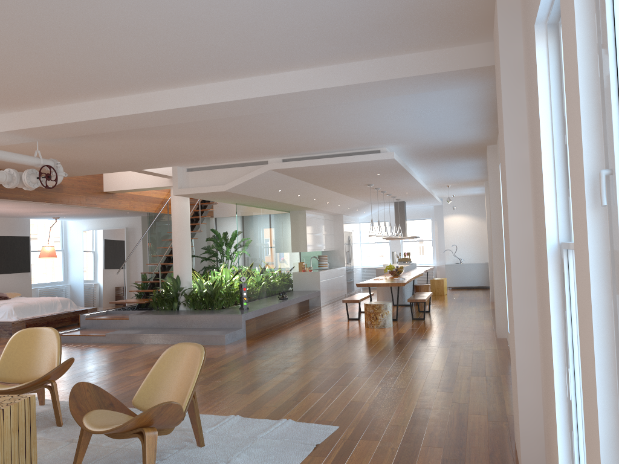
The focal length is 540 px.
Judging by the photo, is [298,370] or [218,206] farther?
[218,206]

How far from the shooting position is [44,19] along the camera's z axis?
10.5ft

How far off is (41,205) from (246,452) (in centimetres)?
778

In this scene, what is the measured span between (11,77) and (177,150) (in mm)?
2862

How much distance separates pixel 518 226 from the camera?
3.02 meters

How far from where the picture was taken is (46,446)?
3.90 meters

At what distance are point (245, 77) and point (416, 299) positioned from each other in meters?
6.10

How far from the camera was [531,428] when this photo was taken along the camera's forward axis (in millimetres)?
2978

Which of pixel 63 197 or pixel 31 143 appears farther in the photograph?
pixel 63 197

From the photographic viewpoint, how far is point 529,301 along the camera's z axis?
2990mm

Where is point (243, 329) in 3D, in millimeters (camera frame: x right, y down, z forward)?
(-1033, 1538, 8447)

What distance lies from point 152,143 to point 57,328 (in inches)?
229

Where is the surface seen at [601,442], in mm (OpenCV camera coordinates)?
(794, 572, 1456)

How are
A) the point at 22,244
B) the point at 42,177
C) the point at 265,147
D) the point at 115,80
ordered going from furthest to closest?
the point at 22,244, the point at 265,147, the point at 42,177, the point at 115,80

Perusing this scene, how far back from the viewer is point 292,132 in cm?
616

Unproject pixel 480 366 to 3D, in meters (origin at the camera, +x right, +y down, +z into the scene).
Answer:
(1.87, 1.46, 5.84)

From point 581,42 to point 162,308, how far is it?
9.02 m

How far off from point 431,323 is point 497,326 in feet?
5.68

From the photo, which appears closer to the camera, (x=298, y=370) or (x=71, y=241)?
(x=298, y=370)

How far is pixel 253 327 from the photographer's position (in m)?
9.52

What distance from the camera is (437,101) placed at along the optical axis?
508 cm

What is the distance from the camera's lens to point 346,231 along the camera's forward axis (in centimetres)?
1528

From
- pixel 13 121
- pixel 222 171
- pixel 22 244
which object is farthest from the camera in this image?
pixel 22 244
